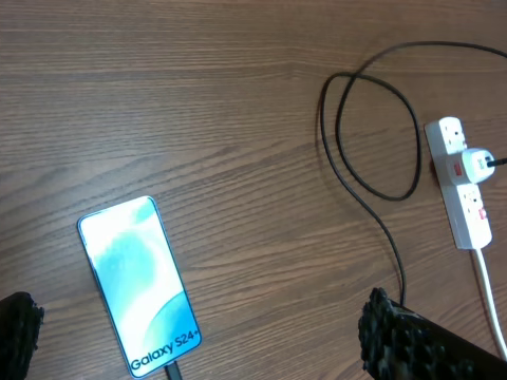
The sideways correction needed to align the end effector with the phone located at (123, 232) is 77 millimeters left.
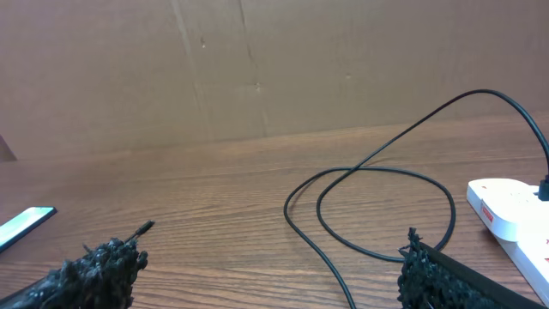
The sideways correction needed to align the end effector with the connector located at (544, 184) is 245 millimeters right.
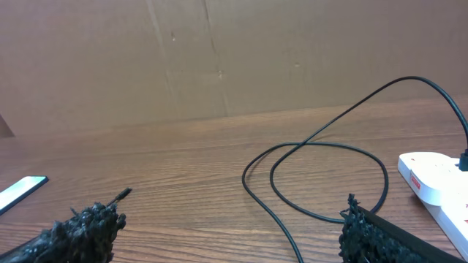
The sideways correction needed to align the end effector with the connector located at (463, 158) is 246 millimeters right.
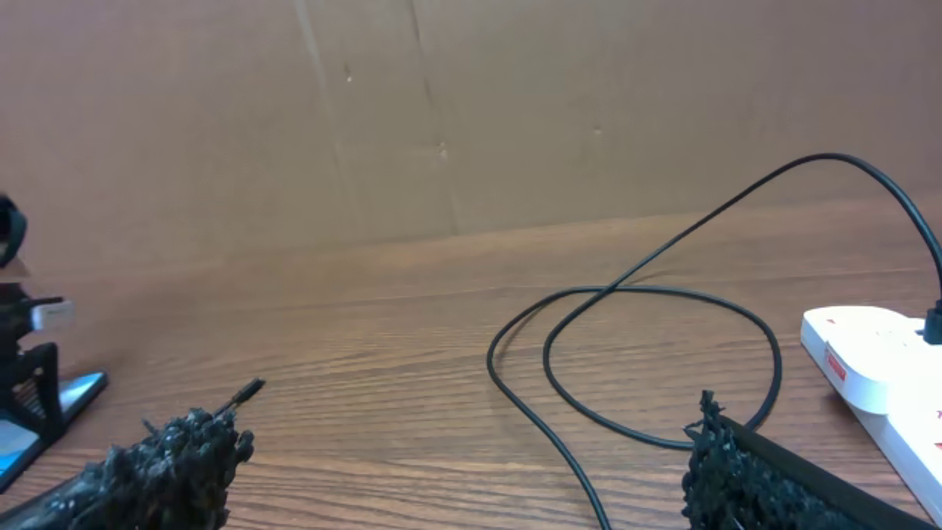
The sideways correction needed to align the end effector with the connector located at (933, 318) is 245 millimeters right.
